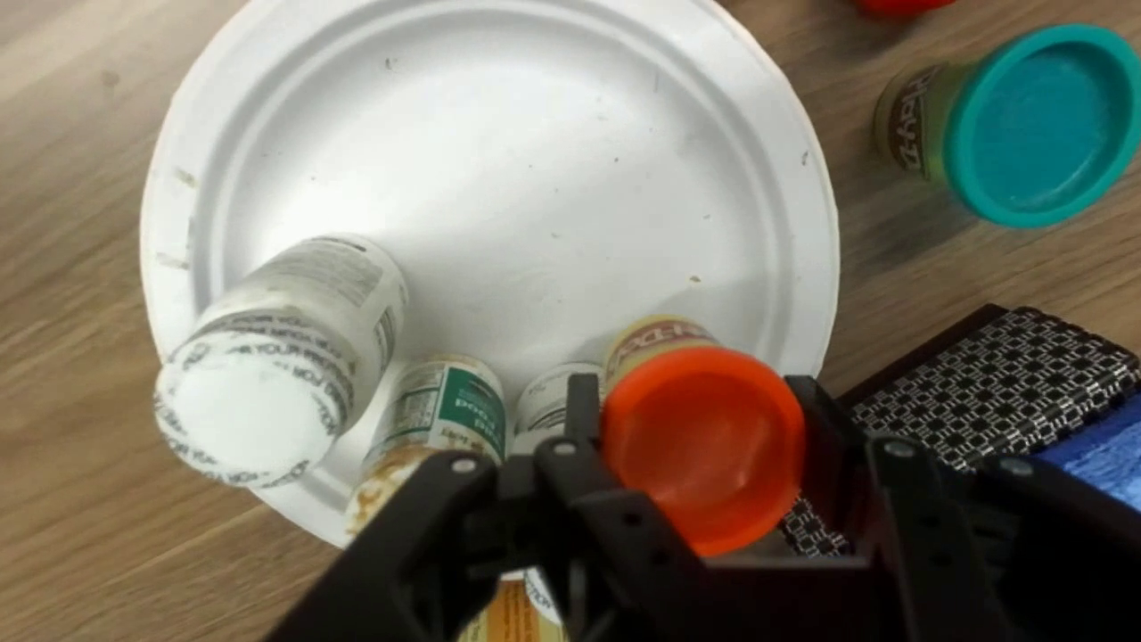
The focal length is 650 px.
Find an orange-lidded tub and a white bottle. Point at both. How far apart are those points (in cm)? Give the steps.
Orange-lidded tub: pixel (703, 454), depth ≈ 15.0 cm
White bottle: pixel (285, 356), depth ≈ 14.2 cm
Offset across the image ≈ 9.5 cm
Depth offset = 15.0 - 14.2 = 0.8 cm
Straight-line distance = √(offset across the image² + depth offset²) = √(9.5² + 0.8²) = 9.5 cm
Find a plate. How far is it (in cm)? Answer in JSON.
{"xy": [498, 160], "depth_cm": 21.1}
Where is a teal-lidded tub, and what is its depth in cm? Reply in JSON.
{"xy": [1038, 125], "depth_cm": 17.5}
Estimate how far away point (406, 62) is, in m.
0.196
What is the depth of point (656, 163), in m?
0.215
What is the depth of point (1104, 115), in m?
0.174
